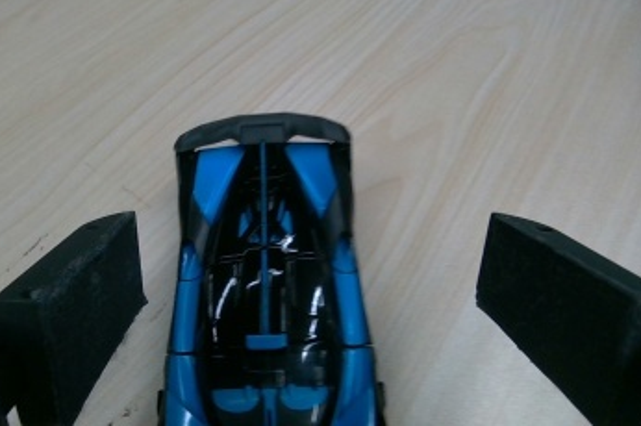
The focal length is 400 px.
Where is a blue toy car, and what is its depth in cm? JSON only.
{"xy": [269, 365], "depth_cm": 11.7}
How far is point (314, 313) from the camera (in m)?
0.124
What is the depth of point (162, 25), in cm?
25.1
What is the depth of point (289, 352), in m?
0.119
